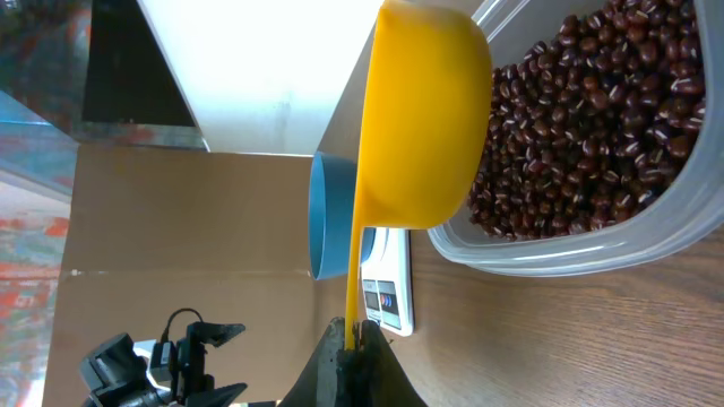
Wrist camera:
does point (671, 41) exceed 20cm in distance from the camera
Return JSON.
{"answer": false}
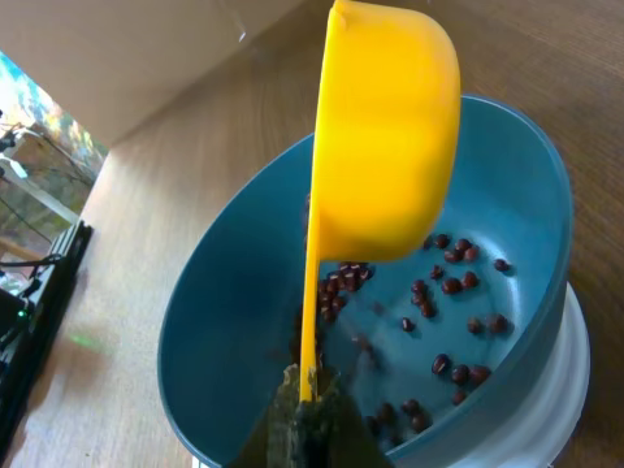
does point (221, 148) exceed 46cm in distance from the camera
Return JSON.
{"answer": true}
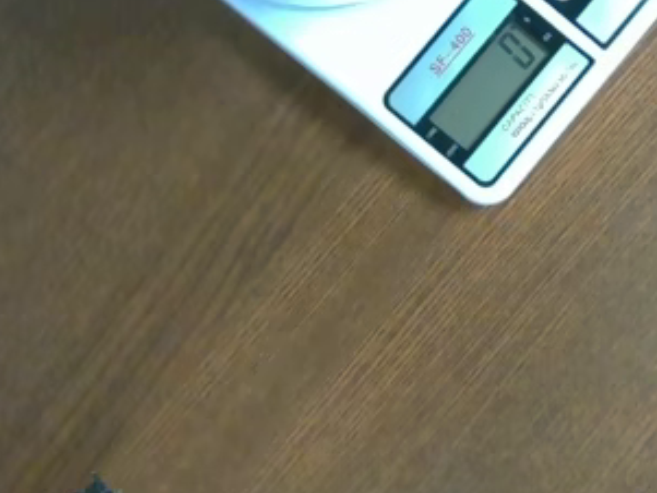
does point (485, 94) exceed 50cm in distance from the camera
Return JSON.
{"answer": false}
